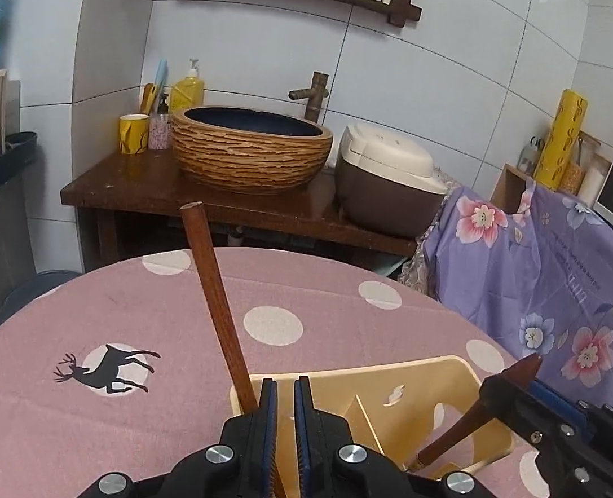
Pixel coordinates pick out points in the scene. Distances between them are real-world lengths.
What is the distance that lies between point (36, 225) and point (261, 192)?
1.981 ft

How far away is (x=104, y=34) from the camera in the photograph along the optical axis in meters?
0.605

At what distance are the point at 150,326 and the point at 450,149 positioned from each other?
3.612 feet

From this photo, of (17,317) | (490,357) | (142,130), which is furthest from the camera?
(142,130)

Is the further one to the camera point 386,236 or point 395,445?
point 386,236

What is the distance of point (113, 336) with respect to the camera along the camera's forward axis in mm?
323

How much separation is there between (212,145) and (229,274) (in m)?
0.309

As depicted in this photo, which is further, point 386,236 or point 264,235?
point 264,235

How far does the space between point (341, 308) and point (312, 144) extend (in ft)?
1.255

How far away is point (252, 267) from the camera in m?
0.497

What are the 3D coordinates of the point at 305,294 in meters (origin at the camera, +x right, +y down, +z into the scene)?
(-0.001, 0.061, 0.471)

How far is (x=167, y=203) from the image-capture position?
64.7 centimetres

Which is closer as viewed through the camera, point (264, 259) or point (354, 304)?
point (354, 304)

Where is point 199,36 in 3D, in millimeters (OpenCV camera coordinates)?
(-303, -654, 869)

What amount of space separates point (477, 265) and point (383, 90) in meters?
0.621

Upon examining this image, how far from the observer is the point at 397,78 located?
97.8cm

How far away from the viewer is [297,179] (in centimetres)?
74.0

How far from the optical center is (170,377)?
30.1 cm

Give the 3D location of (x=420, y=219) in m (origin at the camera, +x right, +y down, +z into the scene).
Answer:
(0.237, -0.067, 0.695)

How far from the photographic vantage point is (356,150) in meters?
0.653

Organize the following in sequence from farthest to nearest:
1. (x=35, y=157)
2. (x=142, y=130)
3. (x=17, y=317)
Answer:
(x=142, y=130), (x=35, y=157), (x=17, y=317)

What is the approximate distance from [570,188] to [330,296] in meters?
0.981

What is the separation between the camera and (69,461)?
0.193 metres
